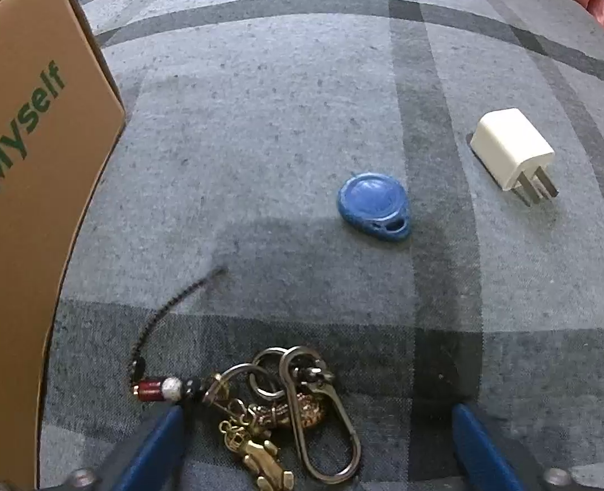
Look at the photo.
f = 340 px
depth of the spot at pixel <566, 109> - 168 mm
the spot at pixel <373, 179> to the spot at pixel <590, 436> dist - 133 mm
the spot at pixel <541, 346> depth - 97 mm
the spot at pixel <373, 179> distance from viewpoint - 135 mm
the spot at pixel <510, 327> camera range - 102 mm
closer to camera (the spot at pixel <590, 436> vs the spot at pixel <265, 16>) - the spot at pixel <590, 436>
